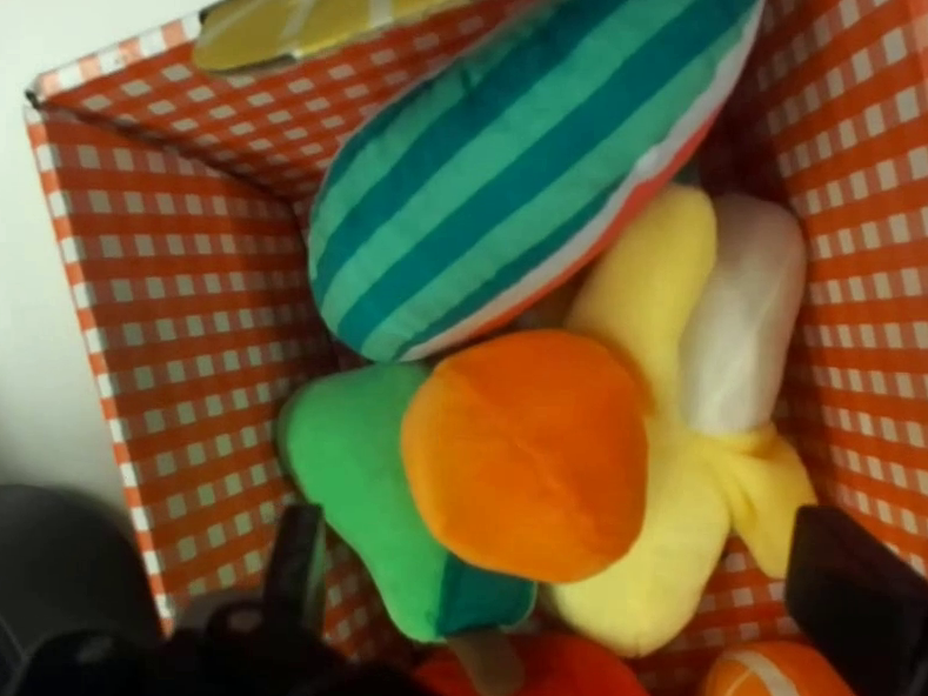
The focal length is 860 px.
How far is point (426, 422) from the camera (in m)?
0.19
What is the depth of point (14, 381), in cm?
32.0
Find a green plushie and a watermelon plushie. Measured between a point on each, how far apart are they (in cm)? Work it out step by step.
Green plushie: pixel (365, 492), depth ≈ 21.6 cm
Watermelon plushie: pixel (525, 175), depth ≈ 15.1 cm
Gap in the image plane ≈ 6.7 cm
Depth gap = 21.6 - 15.1 = 6.5 cm
Straight-line distance = √(gap in the image plane² + depth gap²) = √(6.7² + 6.5²) = 9.3 cm
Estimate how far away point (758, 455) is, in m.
0.20
